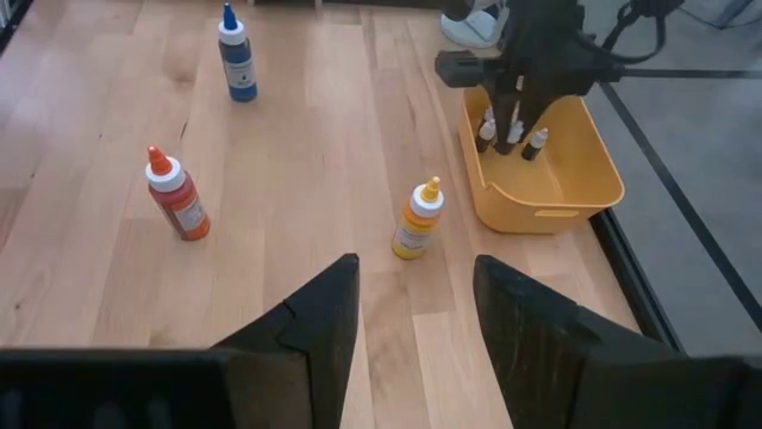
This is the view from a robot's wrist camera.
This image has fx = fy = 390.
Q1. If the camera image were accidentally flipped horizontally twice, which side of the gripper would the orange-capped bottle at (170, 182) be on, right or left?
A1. left

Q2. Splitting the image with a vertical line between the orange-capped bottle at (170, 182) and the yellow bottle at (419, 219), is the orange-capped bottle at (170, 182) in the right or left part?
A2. left

